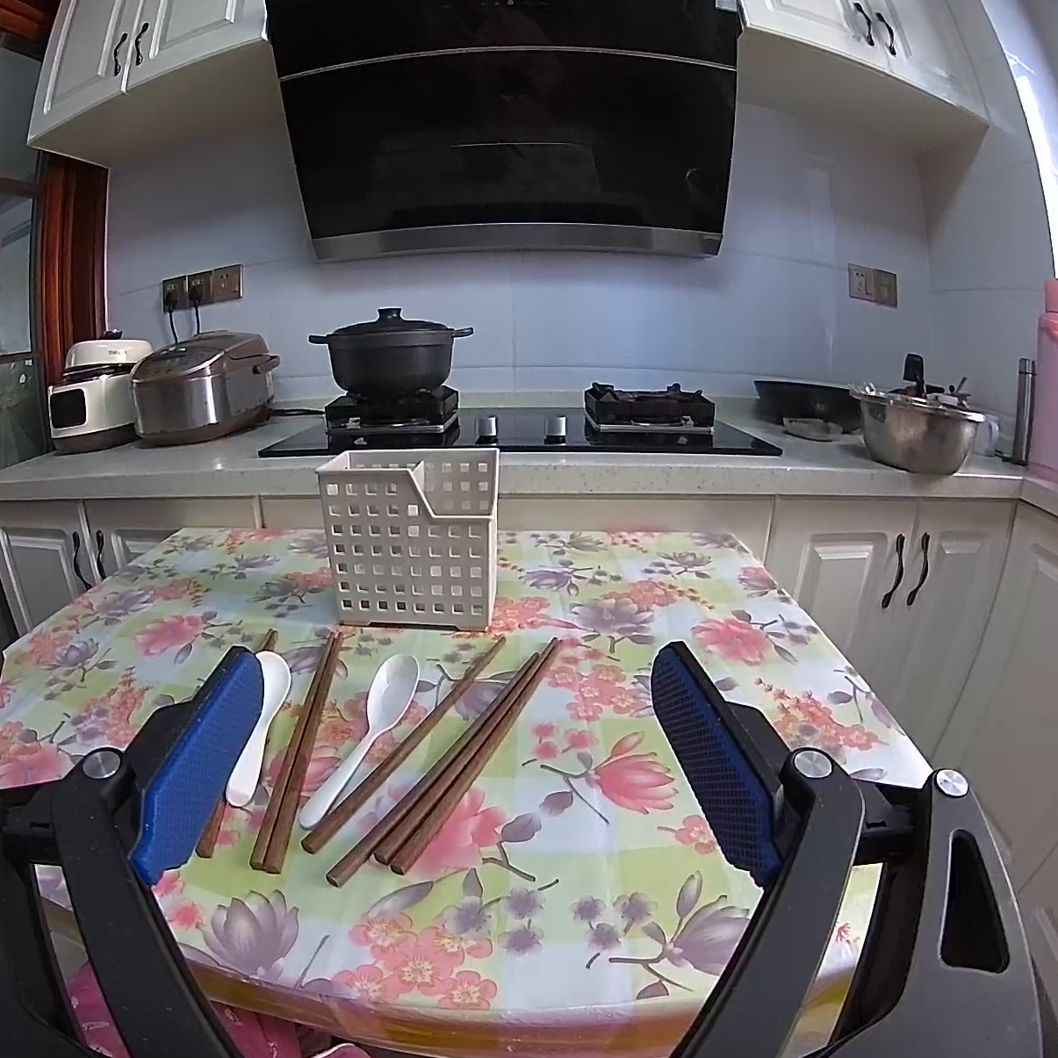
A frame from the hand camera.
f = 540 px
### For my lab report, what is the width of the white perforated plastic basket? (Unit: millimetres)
~146mm

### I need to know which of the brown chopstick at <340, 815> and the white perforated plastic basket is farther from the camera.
the white perforated plastic basket

